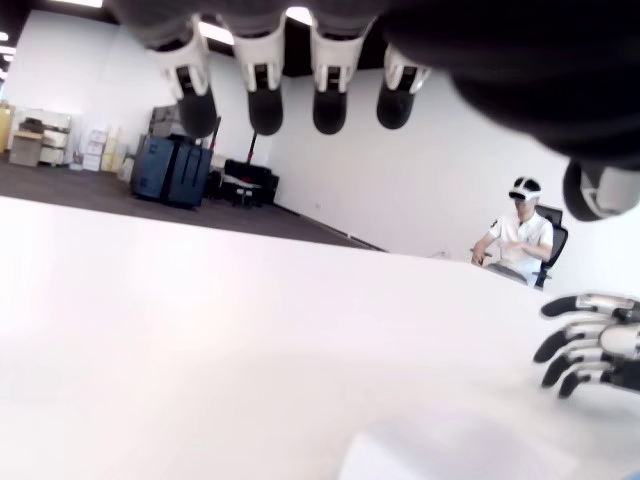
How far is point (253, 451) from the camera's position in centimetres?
13.2

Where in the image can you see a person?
[518, 235]

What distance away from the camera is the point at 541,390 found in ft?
0.82

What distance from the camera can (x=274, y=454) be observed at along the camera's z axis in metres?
0.13

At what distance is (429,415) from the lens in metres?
0.13
